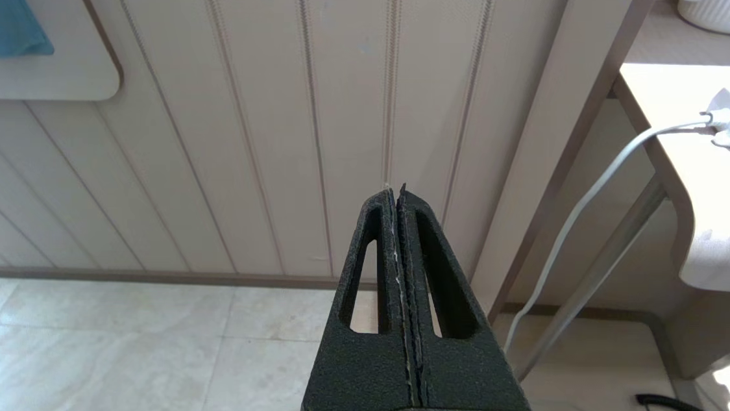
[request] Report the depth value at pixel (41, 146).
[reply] About 68.9 centimetres.
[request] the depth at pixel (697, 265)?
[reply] 29.1 centimetres, roughly.
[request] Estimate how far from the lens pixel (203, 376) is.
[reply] Looks like 82.0 centimetres.
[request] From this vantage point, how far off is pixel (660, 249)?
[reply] Approximately 82.5 centimetres.
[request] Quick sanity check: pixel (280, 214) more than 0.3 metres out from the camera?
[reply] Yes
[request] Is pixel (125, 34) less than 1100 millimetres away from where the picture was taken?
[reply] Yes
